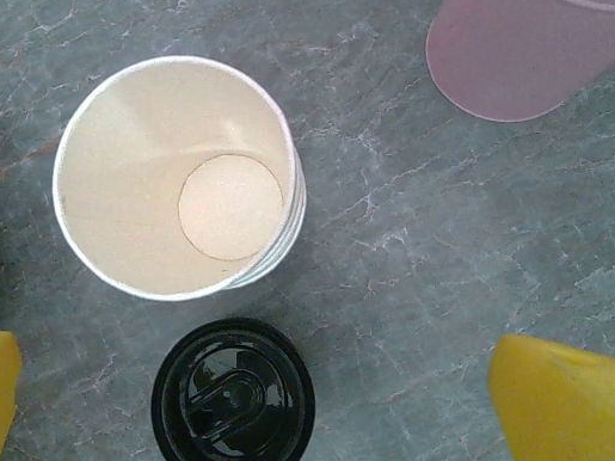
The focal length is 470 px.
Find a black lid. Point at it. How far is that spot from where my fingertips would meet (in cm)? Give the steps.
Where the fingertips would meet: pixel (256, 356), depth: about 9.3 cm
Black lid: pixel (232, 398), depth: about 27.7 cm
Forward = object depth - fingertip depth = 27.7 - 9.3 = 18.4 cm
Right of the fingertips: about -1.4 cm
Down from the fingertips: about 9.4 cm
Straight-line distance = sqrt(forward^2 + right^2 + down^2) = sqrt(18.4^2 + (-1.4)^2 + 9.4^2) = 20.7 cm
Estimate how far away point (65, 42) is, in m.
0.385
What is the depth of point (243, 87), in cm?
19.4
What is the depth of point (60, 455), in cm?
32.0
